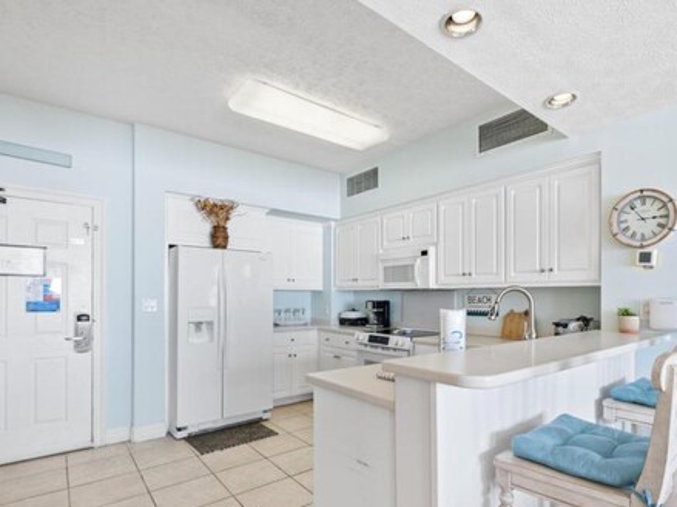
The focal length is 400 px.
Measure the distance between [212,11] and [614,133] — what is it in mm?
2547

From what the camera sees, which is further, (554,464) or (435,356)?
(435,356)

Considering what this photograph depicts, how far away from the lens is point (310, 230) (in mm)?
5270

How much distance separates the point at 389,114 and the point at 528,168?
1.25 m

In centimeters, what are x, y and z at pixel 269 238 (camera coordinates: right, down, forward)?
(-77, -17, 482)

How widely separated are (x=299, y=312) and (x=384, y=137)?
2.62 metres

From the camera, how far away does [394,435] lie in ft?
4.57

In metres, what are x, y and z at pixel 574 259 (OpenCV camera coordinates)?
(1.69, 0.05, 2.70)

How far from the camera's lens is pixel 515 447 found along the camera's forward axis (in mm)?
1259

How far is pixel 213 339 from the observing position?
4.00m

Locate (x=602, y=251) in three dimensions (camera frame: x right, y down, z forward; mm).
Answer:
(1771, -9, 2520)

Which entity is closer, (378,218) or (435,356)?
(435,356)

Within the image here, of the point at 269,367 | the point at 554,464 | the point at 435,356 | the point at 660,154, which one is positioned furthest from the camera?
the point at 269,367

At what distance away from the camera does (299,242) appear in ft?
16.9

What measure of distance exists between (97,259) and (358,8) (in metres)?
3.04

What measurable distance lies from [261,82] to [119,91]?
1.15 metres

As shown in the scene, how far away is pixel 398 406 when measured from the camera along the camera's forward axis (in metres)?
1.33

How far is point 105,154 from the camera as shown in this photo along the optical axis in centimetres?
389

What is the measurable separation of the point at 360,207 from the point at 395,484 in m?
3.82

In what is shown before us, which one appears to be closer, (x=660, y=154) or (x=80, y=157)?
(x=660, y=154)

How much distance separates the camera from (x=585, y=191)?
2663 millimetres

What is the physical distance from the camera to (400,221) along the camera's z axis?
168 inches

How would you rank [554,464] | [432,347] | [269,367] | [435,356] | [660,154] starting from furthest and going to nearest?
1. [269,367]
2. [432,347]
3. [660,154]
4. [435,356]
5. [554,464]
